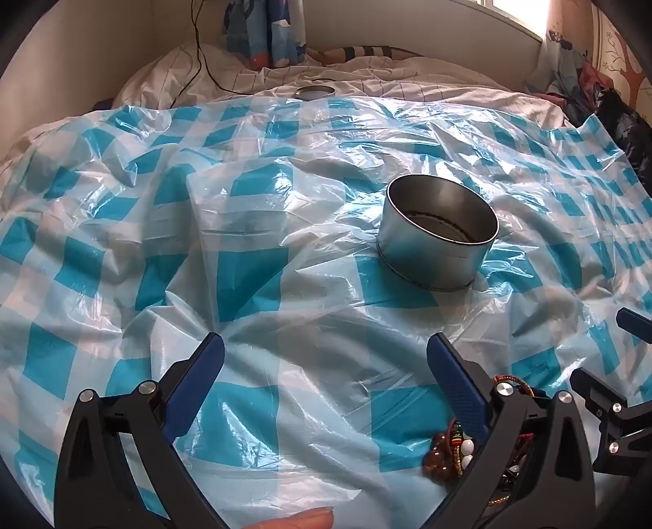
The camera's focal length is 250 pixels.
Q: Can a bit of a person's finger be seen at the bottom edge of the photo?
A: Yes, a fingertip is visible.
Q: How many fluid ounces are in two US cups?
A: Two US cups hold 16 US fluid ounces.
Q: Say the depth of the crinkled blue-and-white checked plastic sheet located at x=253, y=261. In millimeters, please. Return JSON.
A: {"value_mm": 185}
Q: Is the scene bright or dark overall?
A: Bright
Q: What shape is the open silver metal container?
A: It is round, like a short cylinder.
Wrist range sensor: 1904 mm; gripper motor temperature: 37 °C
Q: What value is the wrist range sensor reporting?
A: 1904 mm
